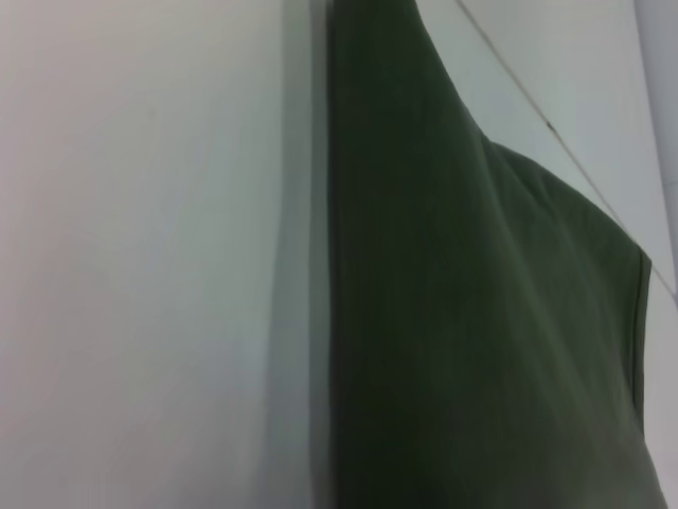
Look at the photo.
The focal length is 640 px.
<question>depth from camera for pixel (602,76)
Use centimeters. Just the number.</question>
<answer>66.4</answer>
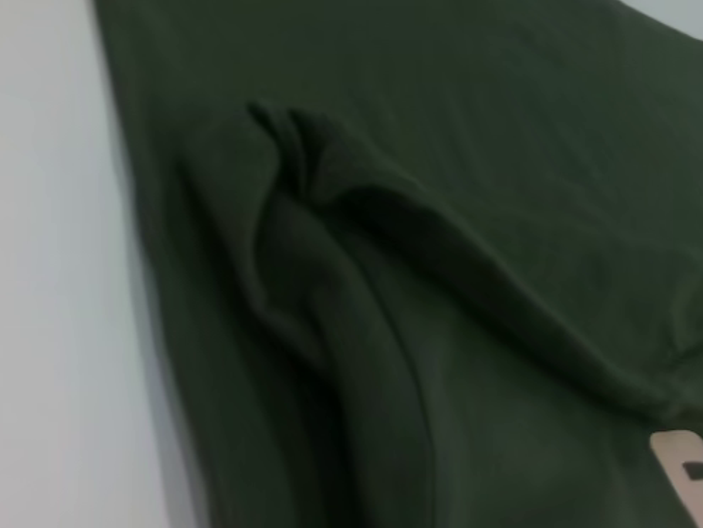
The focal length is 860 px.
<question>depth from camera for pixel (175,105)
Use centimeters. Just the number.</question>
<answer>27.4</answer>
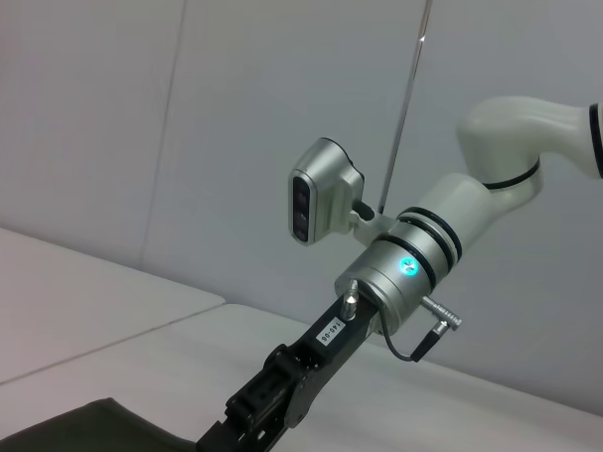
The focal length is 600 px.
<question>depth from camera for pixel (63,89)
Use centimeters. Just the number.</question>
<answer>103.3</answer>
